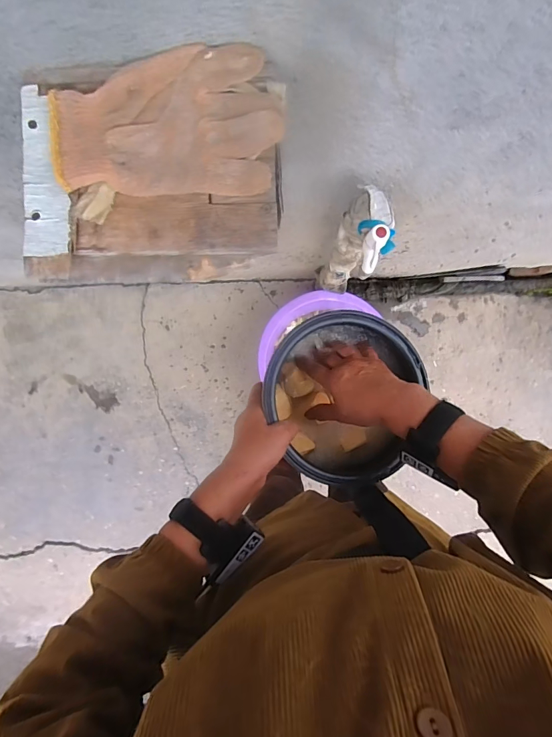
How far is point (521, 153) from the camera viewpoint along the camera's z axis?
517 millimetres

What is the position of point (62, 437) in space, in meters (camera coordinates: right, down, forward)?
(-0.693, 0.224, 1.278)

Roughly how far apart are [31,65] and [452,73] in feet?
1.282

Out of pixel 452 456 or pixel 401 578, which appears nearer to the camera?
pixel 401 578

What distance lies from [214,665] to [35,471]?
130.1cm

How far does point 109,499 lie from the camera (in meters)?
1.284

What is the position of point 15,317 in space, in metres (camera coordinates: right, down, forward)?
(-0.831, -0.163, 1.258)

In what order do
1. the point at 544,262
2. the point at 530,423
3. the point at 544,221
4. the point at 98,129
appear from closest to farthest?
the point at 98,129 < the point at 544,221 < the point at 544,262 < the point at 530,423

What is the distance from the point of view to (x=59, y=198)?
0.357m

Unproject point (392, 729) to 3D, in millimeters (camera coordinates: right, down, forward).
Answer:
(52, 163, 177)

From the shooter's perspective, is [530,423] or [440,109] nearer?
[440,109]

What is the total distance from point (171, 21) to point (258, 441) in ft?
1.212

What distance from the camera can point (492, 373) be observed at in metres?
1.224

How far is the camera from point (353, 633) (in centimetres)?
22.1

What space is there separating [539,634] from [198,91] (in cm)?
45.6

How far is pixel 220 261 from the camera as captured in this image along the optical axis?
37.7 cm

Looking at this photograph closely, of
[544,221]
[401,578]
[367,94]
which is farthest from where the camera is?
[544,221]

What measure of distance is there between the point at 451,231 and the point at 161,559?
789mm

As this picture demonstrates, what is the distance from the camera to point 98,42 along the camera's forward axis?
334 millimetres

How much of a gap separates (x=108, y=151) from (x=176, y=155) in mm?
60

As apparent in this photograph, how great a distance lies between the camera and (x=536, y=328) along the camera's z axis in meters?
1.214

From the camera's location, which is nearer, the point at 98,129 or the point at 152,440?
the point at 98,129

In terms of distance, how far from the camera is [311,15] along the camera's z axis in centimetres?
30.9
